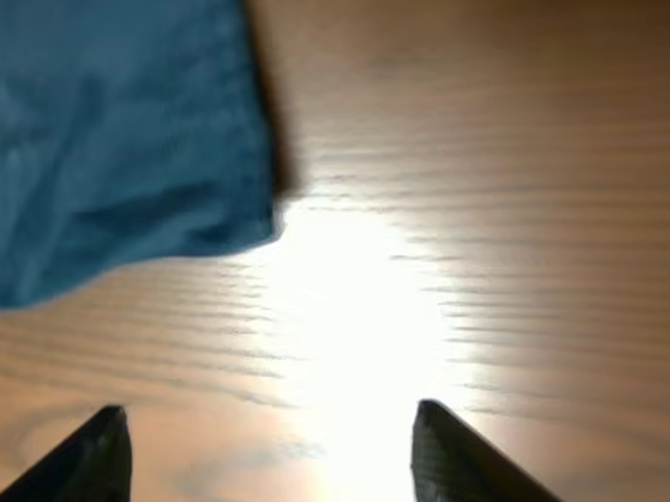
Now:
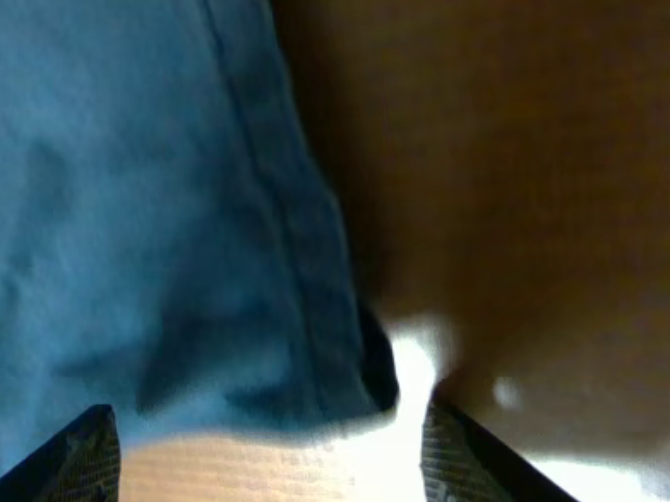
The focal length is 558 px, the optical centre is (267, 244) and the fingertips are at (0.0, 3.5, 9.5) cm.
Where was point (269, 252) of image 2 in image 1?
[221, 157]
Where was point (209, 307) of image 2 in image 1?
[180, 183]
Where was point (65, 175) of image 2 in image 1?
[101, 98]
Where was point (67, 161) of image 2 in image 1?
[104, 90]
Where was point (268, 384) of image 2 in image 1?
[208, 225]
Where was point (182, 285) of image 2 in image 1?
[165, 170]
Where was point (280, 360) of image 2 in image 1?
[218, 213]
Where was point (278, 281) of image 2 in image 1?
[223, 172]
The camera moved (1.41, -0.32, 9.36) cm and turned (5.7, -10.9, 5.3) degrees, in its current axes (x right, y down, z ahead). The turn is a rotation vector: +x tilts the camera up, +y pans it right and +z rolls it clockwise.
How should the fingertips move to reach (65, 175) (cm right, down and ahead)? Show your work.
Match in image 1: (101, 98)
Lens distortion: small
With the camera's turn undone = (101, 98) rotated by (-5.7, 10.9, -5.3) degrees = (204, 171)
Disparity in x = 204 - 65 = 139 px
Pixels from centre = 204 - 267 = -63 px
Depth = (focal length · move right - pixels from centre · move ahead) / disparity = (558 · 1.41 - (-63) · 9.36) / 139 = (786.78 - (-589.68)) / 139 = 1376.46 / 139 = 9.9 cm
Right of the camera = (x - centre x) · depth / focal length = (65 - 267) · 9.9 / 558 = -3.6 cm
Down from the camera = (y - centre y) · depth / focal length = (175 - 244) · 9.9 / 558 = -1.2 cm
Offset = (right, down, depth) - fingertips = (-3.6, -1.2, 9.9) - (0.0, 3.5, 9.5) = (-3.6, -4.7, 0.4) cm
Would the fingertips close on that exact spot? no
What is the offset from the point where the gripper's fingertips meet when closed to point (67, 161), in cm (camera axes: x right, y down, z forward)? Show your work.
Match in image 1: (104, 90)
Lens distortion: small
With the camera's turn undone = (104, 90) rotated by (-5.7, 10.9, -5.3) degrees = (206, 163)
Disparity in x = 206 - 67 = 139 px
Pixels from centre = 206 - 267 = -61 px
Depth = (focal length · move right - pixels from centre · move ahead) / disparity = (558 · 1.41 - (-61) · 9.36) / 139 = (786.78 - (-570.96)) / 139 = 1357.74 / 139 = 9.8 cm
Right of the camera = (x - centre x) · depth / focal length = (67 - 267) · 9.8 / 558 = -3.5 cm
Down from the camera = (y - centre y) · depth / focal length = (161 - 244) · 9.8 / 558 = -1.5 cm
Offset = (right, down, depth) - fingertips = (-3.5, -1.5, 9.8) - (0.0, 3.5, 9.5) = (-3.5, -5.0, 0.3) cm
Would the fingertips close on that exact spot? no
